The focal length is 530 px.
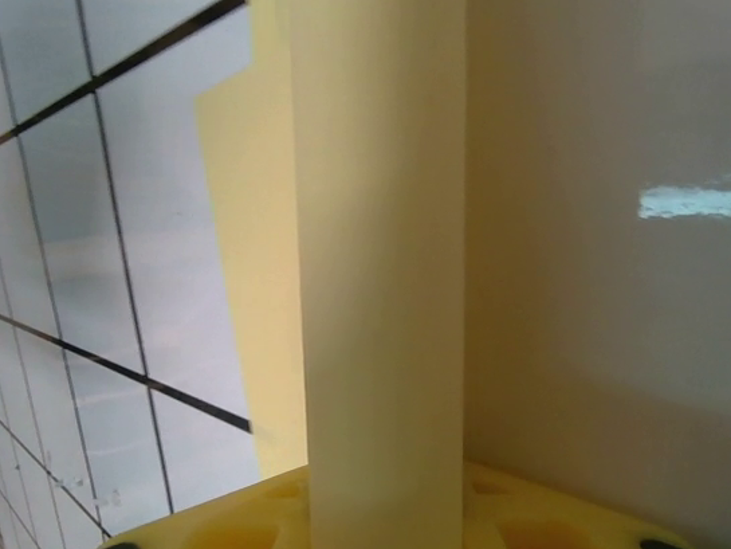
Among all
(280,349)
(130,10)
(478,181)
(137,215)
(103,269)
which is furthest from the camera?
(103,269)

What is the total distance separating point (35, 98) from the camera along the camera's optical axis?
0.21m

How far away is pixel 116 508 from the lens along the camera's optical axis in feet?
0.81

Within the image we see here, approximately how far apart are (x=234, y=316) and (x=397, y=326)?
94 millimetres

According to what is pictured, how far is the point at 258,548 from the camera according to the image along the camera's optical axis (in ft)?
0.23

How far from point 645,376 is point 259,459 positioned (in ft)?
0.34

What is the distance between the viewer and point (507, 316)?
78 mm

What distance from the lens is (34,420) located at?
13.48 inches

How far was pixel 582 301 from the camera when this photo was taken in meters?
0.07

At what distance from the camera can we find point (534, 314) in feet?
0.25

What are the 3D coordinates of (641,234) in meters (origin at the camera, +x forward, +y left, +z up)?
(0.063, -0.033, 0.005)

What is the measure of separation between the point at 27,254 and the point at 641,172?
0.29m

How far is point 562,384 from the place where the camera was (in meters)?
0.07

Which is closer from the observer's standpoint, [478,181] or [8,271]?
[478,181]

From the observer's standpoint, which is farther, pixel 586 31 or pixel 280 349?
pixel 280 349

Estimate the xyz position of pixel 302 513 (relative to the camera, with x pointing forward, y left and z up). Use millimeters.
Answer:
(69, 8, -32)

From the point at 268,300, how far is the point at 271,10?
6.0 cm

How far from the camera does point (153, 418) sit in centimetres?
19.0

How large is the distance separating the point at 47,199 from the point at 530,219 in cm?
22.5

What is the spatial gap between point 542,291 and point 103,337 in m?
0.19

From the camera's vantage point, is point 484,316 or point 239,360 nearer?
point 484,316

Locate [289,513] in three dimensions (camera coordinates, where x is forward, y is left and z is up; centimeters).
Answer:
(7.0, 1.0, -3.2)

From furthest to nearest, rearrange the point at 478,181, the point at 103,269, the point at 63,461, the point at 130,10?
the point at 63,461
the point at 103,269
the point at 130,10
the point at 478,181
